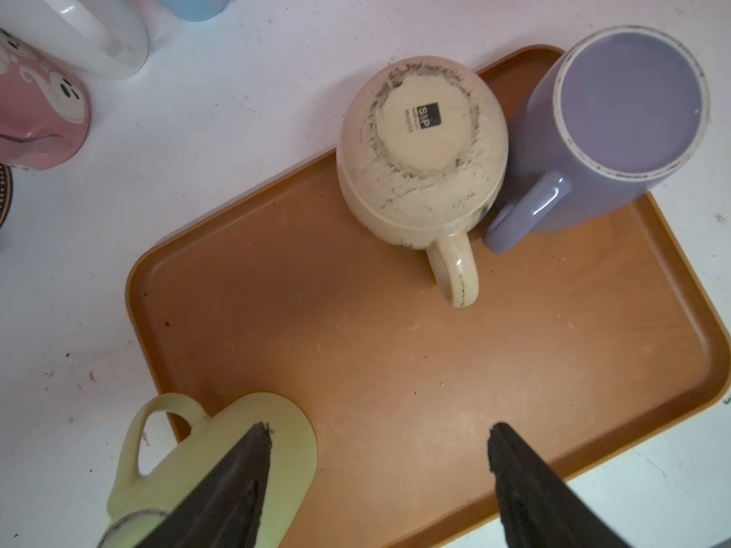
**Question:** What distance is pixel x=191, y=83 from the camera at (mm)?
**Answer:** 259 millimetres from the camera.

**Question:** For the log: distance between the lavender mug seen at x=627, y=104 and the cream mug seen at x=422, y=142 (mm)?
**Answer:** About 101 millimetres apart.

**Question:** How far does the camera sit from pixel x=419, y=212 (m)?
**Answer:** Close to 0.156 metres.

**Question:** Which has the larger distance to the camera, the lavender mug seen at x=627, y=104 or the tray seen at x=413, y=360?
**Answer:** The more distant is the tray.

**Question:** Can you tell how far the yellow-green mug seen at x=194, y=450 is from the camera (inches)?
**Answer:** I'd say 6.6 inches.

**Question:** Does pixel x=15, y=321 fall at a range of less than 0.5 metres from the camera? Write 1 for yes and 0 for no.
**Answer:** 1

